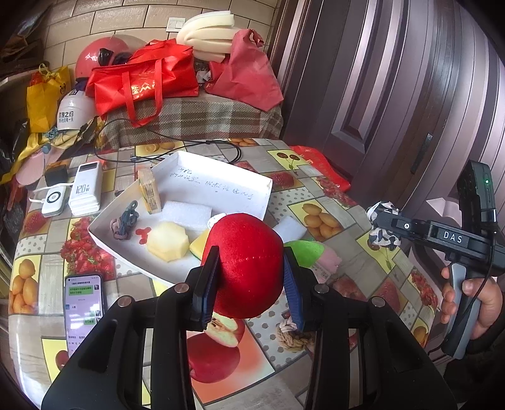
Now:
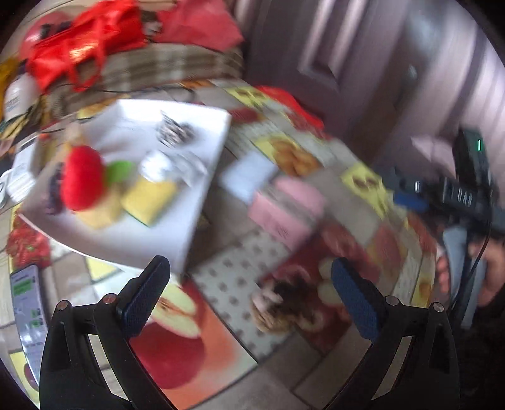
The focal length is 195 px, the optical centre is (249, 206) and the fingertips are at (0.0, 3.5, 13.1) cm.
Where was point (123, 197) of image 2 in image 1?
[191, 241]
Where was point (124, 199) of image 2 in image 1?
[189, 242]
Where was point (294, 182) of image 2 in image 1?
[318, 242]
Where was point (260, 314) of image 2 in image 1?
[283, 335]
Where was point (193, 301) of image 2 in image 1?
[236, 323]
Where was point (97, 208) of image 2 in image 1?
[165, 244]
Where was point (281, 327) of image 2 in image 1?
[297, 347]
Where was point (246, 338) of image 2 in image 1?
[270, 352]
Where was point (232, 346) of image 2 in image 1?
[259, 357]
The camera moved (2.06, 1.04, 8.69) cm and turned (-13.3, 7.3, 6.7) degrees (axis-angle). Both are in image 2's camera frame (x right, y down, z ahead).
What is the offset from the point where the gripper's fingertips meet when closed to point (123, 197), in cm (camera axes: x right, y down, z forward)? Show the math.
Match in image 1: (191, 241)
Lens distortion: too large to triangulate
Estimated depth ≈ 18.4 cm
Right of the camera ≈ -14.0 cm
Down from the camera ≈ -0.9 cm
From the fingertips = (right, down, depth) − fingertips = (-14.0, -0.9, 18.4) − (0.0, 3.5, 13.1) = (-14.0, -4.4, 5.3) cm
Between the fingers? no
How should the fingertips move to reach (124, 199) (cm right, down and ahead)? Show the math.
Match in image 1: (189, 242)
Lens distortion: too large to triangulate
Estimated depth ≈ 18.2 cm
Right of the camera ≈ -13.8 cm
Down from the camera ≈ -0.8 cm
From the fingertips = (right, down, depth) − fingertips = (-13.8, -0.8, 18.2) − (0.0, 3.5, 13.1) = (-13.8, -4.3, 5.1) cm
Between the fingers? no
